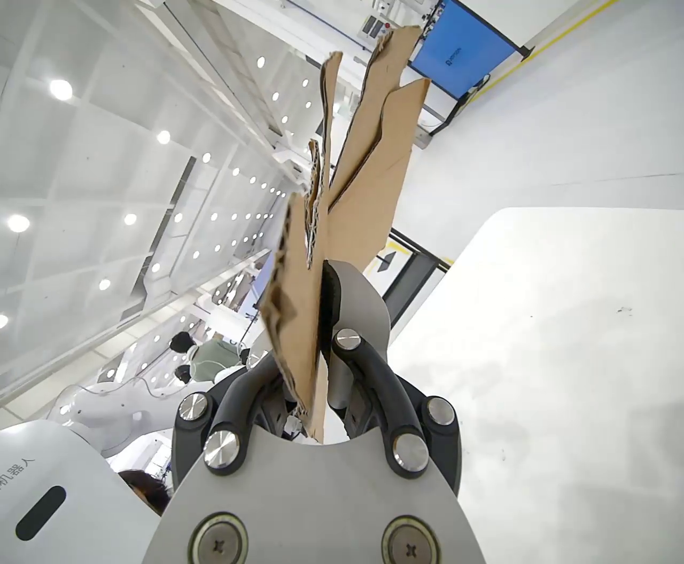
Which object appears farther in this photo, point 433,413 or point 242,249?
point 242,249

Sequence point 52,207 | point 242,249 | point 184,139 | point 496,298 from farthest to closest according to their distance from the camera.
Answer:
point 242,249, point 184,139, point 52,207, point 496,298

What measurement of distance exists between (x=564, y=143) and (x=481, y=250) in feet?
5.097

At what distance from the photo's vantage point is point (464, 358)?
1.460ft

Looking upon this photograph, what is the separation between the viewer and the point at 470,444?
345mm

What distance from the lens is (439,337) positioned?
53.8 centimetres

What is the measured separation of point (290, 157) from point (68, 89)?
419.0 cm

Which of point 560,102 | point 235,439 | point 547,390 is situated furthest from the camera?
point 560,102

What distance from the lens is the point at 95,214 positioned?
10.031 feet

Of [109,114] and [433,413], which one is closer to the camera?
[433,413]

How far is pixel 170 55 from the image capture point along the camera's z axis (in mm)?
2886

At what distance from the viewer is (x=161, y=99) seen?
10.080ft

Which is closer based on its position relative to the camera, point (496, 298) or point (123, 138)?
point (496, 298)

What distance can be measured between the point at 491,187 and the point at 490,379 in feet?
6.786

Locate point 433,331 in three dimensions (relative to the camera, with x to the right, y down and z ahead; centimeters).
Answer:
(23.2, 13.6, 56.8)

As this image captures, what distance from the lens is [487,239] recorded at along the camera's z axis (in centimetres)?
56.5

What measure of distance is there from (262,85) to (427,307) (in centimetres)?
523.7

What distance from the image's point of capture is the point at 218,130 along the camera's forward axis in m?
4.201

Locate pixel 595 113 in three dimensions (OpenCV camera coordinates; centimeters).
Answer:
(149.9, -88.9, 126.9)

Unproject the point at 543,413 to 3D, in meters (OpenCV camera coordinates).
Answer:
(0.252, 0.167, 0.280)

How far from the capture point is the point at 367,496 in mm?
51

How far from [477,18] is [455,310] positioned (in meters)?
3.761

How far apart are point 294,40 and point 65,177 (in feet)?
9.952
